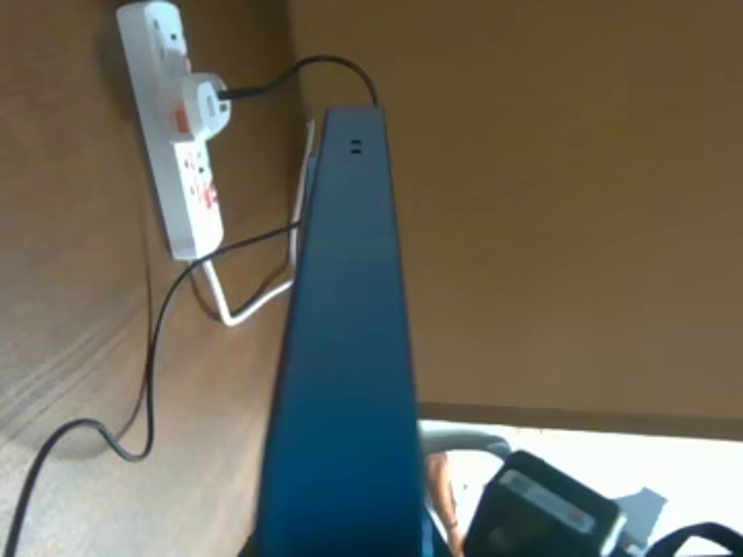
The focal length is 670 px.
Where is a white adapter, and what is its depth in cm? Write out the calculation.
Position in the image: (185, 110)
Endpoints: (160, 3), (214, 248)
Span in the image = sqrt((214 - 160)^2 + (248 - 3)^2) = 251 px
Physical span: about 20.2 cm
Distance from the camera = focal length * physical span / span in the image = 670 * 20.2 / 251 = 53.9 cm
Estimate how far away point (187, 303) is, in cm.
59.3
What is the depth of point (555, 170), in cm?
85.8
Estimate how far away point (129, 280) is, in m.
0.509
